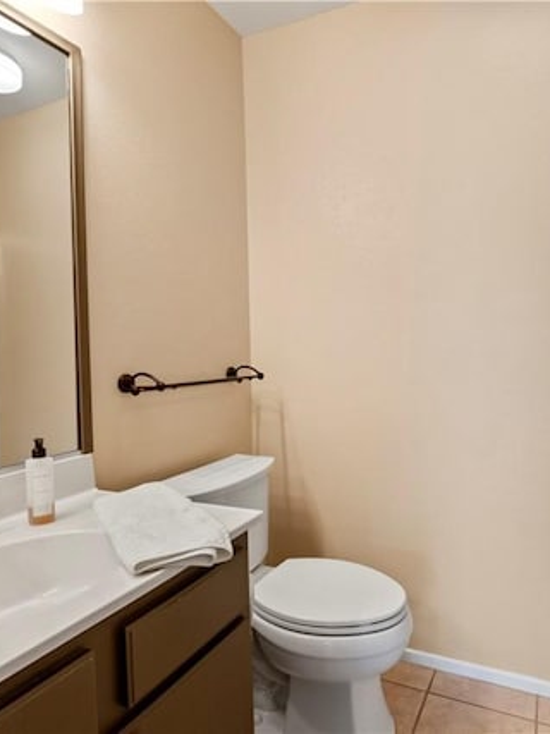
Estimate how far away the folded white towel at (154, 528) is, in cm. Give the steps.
Opposite edges: (102, 528), (227, 529)
Real size ≈ 24.6 cm
Size in the image = sqrt((227 - 102)^2 + (529 - 528)^2) = 125 px
Focal length ≈ 490 px
Distance from the camera = focal length * real size / size in the image = 490 * 24.6 / 125 = 96.4 cm
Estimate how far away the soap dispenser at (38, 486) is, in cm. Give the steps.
Opposite edges: (38, 437), (40, 525)
Real size ≈ 19.3 cm
Size in the image = sqrt((40 - 38)^2 + (525 - 437)^2) = 88 px
Distance from the camera = focal length * real size / size in the image = 490 * 19.3 / 88 = 107.5 cm
